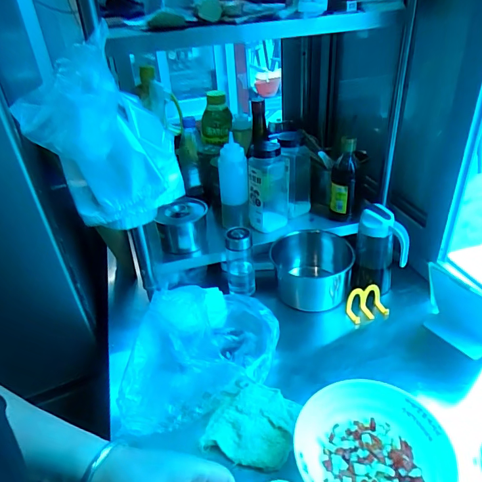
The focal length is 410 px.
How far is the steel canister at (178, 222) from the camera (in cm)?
89.3
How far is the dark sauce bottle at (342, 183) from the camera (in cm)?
92.3
